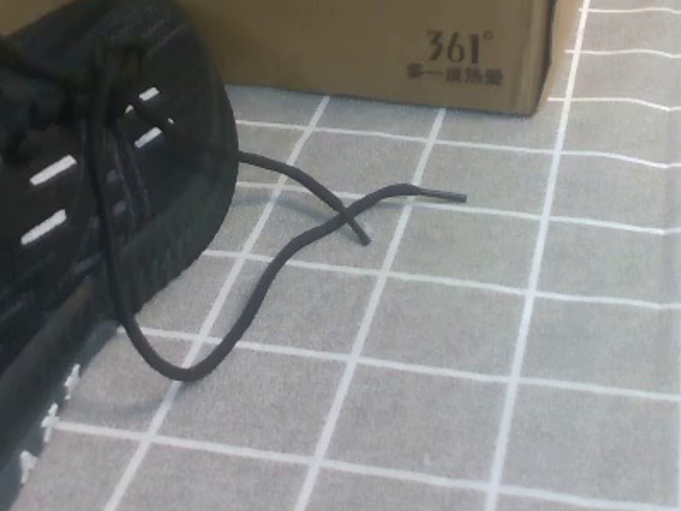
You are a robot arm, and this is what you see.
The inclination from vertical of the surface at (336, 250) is 90°.
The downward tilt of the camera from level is 41°.
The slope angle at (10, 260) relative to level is 67°.
